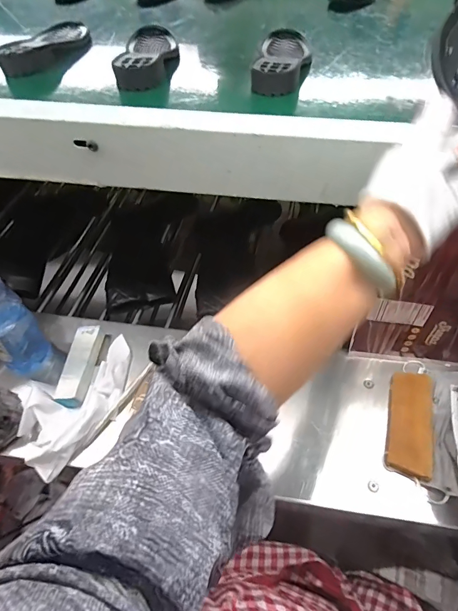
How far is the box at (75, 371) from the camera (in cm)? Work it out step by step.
Endpoints: (94, 325), (65, 407)
Actual size ≈ 13.6 cm
Size in the image = √((94 − 65)² + (407 − 325)²) = 87 px
Focal length ≈ 370 px
Depth = focal length × actual size ÷ size in the image = 370 × 13.6 ÷ 87 = 57.8 cm
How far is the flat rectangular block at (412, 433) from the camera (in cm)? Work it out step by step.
Endpoints: (415, 373), (407, 477)
Actual size ≈ 14.8 cm
Size in the image = √((415 − 407)² + (477 − 373)²) = 104 px
Depth = focal length × actual size ÷ size in the image = 370 × 14.8 ÷ 104 = 52.7 cm
